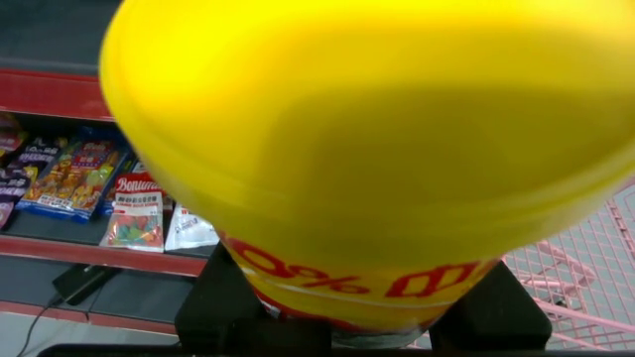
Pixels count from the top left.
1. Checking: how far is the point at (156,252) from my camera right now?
63.5 cm
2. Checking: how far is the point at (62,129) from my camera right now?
79.3 cm
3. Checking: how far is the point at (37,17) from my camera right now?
36.7 cm
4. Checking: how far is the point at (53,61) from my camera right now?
30.6 cm
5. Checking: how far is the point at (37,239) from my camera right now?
65.2 cm
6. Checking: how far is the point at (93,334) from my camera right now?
99.6 cm
